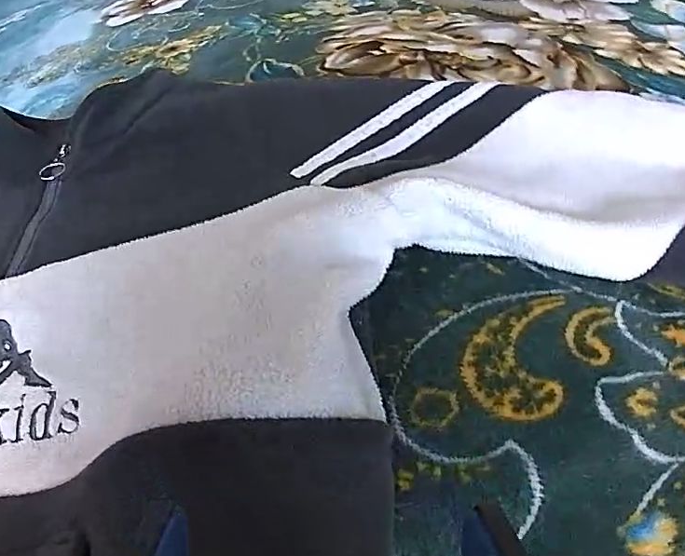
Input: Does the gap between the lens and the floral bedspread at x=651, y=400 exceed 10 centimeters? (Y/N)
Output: Y
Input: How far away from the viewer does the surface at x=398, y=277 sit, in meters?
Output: Around 0.24 meters
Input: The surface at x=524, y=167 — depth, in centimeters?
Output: Around 26 centimeters
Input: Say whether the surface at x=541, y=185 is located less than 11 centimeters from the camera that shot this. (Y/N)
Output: N
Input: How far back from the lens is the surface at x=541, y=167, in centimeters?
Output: Around 26 centimeters
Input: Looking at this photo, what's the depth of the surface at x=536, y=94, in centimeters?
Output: Around 29 centimeters
